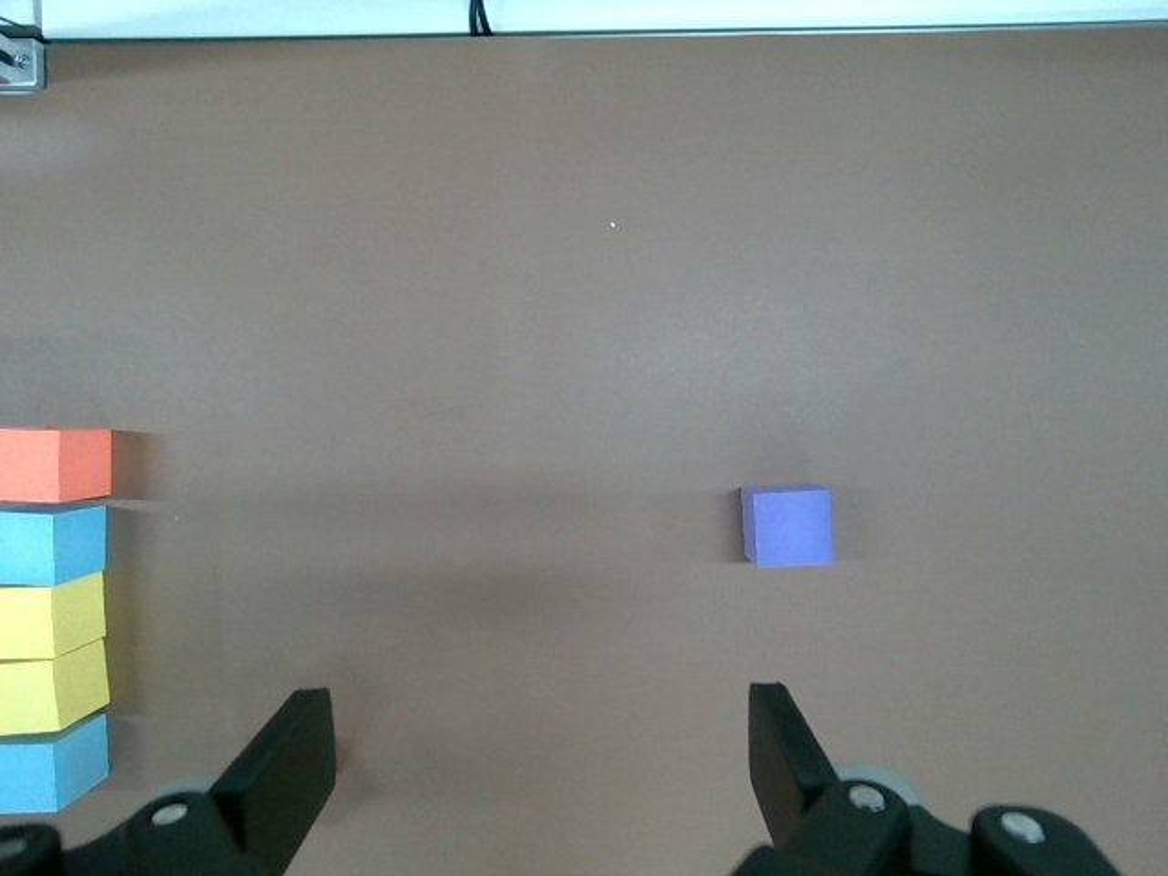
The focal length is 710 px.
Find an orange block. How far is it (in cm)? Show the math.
Location: (46, 464)
Endpoints: (55, 429), (55, 502)
Apparent span = 502 - 429 = 73 px
Physical span ≈ 6.0 cm
Depth = focal length × physical span / apparent span = 710 × 6.0 / 73 = 58.4 cm
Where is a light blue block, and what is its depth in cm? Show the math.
Location: (50, 542)
Endpoints: (52, 506), (52, 584)
Apparent span = 584 - 506 = 78 px
Physical span ≈ 6.6 cm
Depth = focal length × physical span / apparent span = 710 × 6.6 / 78 = 60.1 cm
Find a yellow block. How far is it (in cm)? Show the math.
Location: (46, 621)
Endpoints: (47, 588), (57, 655)
Apparent span = √((57 - 47)² + (655 - 588)²) = 68 px
Physical span ≈ 5.8 cm
Depth = focal length × physical span / apparent span = 710 × 5.8 / 68 = 60.6 cm
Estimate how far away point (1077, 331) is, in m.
0.593
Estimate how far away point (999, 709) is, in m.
0.611
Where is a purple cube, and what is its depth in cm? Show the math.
Location: (789, 515)
Endpoints: (743, 528), (831, 523)
Apparent span = √((831 - 743)² + (528 - 523)²) = 88 px
Physical span ≈ 6.8 cm
Depth = focal length × physical span / apparent span = 710 × 6.8 / 88 = 54.9 cm
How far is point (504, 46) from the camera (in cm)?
60.3
